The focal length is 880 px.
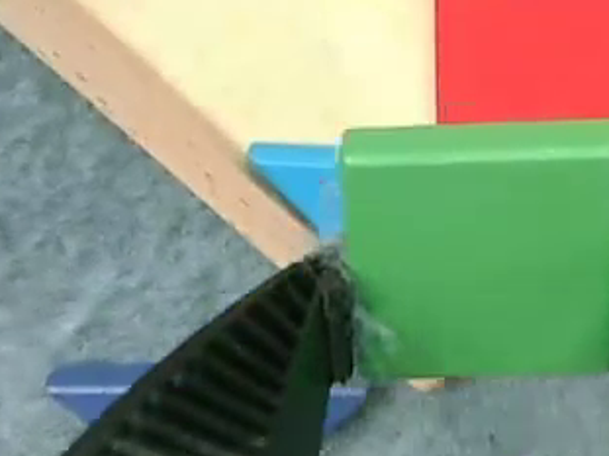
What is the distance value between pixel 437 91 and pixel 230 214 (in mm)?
46

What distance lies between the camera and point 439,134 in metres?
0.11

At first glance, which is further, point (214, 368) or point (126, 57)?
point (126, 57)

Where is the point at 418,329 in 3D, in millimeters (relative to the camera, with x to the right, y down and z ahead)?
(16, 14, 124)

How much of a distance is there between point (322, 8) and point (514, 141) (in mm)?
60

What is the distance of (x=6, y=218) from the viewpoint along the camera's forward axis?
187mm

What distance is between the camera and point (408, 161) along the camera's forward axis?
0.11 metres

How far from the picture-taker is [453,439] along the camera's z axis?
0.19 m

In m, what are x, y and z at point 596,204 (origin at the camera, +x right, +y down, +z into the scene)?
(0.037, -0.003, 0.110)

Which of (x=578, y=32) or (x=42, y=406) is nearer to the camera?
(x=578, y=32)

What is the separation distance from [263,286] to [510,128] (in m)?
0.04

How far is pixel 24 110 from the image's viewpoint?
0.580ft

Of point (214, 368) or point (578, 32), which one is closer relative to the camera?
point (214, 368)

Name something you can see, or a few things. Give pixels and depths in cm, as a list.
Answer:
- square wooden tray (81, 42): 16.0 cm
- small blue triangle (296, 188): 16.3 cm
- green square (490, 235): 11.5 cm

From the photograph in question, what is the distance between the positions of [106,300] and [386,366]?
3.23 inches

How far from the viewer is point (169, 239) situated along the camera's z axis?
183 millimetres

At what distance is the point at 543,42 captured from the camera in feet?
0.47

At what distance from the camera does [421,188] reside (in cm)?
11.2
